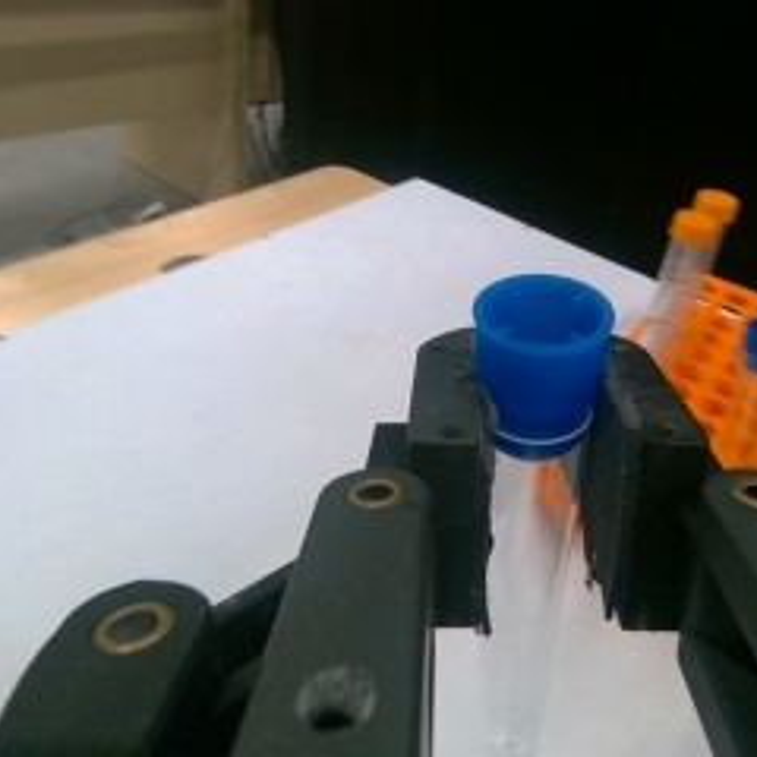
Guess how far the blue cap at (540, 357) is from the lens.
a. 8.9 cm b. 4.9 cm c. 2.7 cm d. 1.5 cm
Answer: a
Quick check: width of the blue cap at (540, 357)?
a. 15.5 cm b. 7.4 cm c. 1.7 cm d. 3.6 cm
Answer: c
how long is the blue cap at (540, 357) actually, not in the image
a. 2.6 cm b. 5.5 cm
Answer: a
